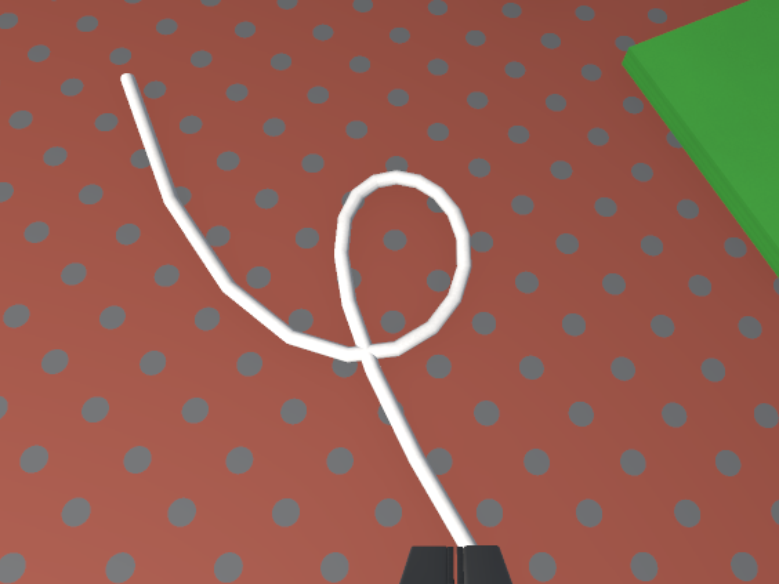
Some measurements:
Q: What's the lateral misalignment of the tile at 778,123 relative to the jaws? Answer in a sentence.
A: The left-right offset of the tile at 778,123 with respect to the end effector is 10.5 cm to the right.
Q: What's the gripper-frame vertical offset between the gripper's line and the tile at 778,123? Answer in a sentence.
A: To bring the jaws onto the tile at 778,123 vertically in the wrist view, the gripper should travel 10.6 cm up.
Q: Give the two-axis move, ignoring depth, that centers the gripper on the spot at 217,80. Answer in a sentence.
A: Lining the jaws up with the spot at 217,80 requires a translation of 7.9 cm to the left and 12.1 cm up.
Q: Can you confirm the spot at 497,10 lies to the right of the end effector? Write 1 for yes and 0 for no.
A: 1
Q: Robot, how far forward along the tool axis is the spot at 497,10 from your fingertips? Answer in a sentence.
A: Counting only the direction the gripper points, the spot at 497,10 is ahead of the jaw tips by 11.3 cm.
